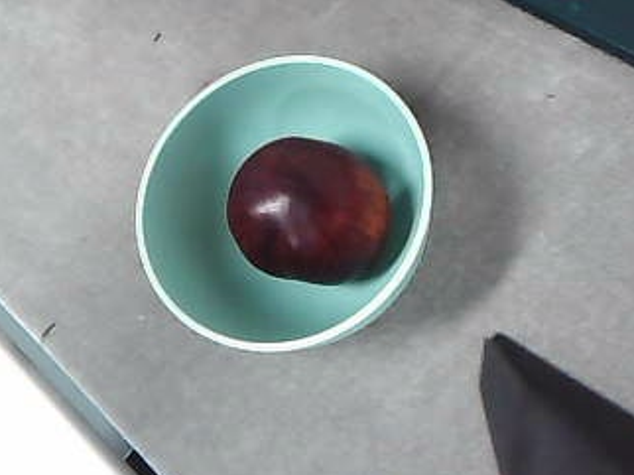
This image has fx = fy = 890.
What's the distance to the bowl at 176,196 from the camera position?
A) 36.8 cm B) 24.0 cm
A) 36.8 cm
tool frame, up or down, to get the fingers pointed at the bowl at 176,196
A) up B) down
B) down
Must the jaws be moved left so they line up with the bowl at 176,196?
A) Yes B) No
A) Yes
